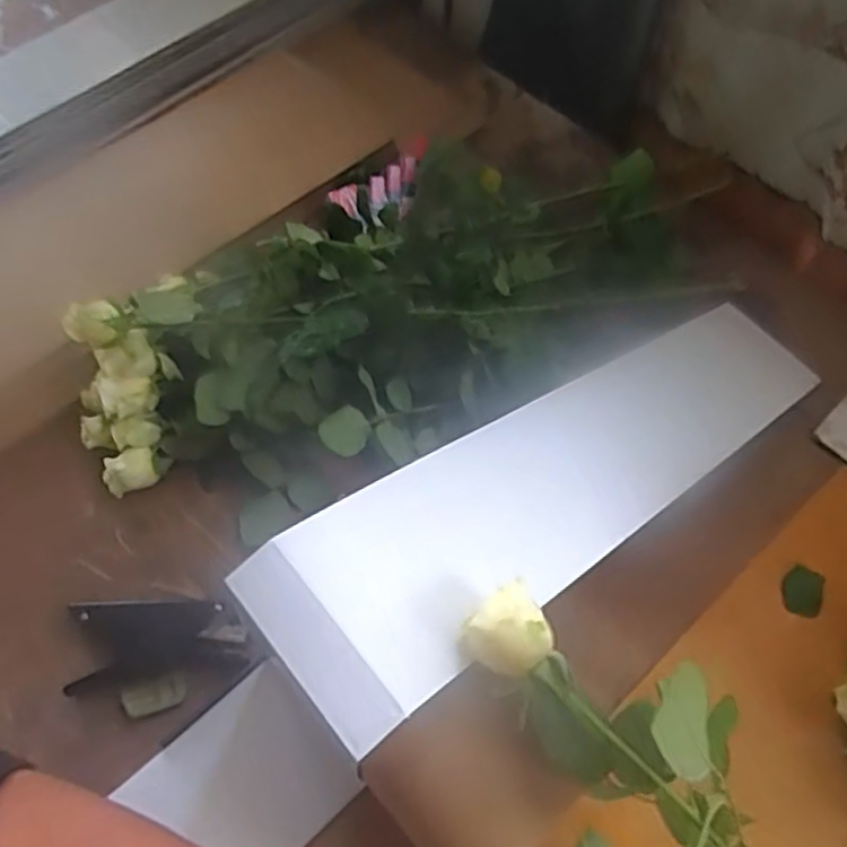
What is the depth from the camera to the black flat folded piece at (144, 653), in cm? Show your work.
Edge pixels: (62, 690), (249, 650)
Real span parallel to the image plane ≈ 15.6 cm
Span in the image = √((249 - 62)² + (690 - 650)²) = 191 px
Focal length ≈ 760 px
Depth = focal length × real span / span in the image = 760 × 15.6 / 191 = 62.1 cm
